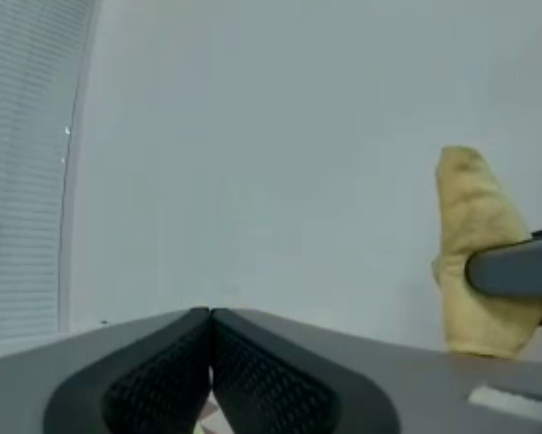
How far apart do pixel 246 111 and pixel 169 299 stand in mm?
560

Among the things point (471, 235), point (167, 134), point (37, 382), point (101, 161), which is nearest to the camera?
point (37, 382)

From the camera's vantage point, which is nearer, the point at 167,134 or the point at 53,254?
the point at 53,254

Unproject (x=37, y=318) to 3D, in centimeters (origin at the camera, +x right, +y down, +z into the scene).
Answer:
(-55.2, 27.6, 57.1)

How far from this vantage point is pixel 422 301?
0.476 meters

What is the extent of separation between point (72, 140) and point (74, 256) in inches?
12.39

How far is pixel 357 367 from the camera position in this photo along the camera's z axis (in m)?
0.076

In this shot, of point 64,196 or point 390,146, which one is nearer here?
point 390,146

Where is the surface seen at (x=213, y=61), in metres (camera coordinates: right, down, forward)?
(-0.151, -0.444, 0.744)

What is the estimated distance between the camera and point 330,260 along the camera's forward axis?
563 mm

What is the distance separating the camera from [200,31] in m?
0.781

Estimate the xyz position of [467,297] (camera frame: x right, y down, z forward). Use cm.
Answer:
(12.8, 5.4, 18.1)

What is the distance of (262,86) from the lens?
655mm

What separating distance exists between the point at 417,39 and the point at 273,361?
0.600 m

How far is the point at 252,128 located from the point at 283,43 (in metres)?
0.221

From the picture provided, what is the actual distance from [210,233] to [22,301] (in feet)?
1.634

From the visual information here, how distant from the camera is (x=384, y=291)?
0.509 meters

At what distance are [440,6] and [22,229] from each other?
1017 mm

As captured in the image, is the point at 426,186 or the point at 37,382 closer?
the point at 37,382

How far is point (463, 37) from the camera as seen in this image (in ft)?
1.409

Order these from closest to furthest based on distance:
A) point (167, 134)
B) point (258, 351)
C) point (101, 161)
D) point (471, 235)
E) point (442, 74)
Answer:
point (258, 351) → point (471, 235) → point (442, 74) → point (101, 161) → point (167, 134)

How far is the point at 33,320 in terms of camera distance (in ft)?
1.848

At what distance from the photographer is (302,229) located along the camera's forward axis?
59.4 centimetres
